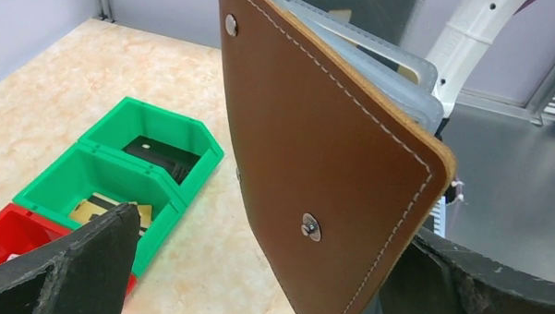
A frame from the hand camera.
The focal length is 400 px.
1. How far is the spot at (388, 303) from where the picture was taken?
0.127 metres
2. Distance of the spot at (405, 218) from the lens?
0.078 metres
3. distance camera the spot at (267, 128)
0.126 metres
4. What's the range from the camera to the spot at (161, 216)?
0.521 metres
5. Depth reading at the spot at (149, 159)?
0.613 metres
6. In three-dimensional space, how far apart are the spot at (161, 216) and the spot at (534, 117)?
0.760 metres
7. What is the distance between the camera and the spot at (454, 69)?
0.526 metres
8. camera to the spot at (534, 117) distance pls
0.837 metres
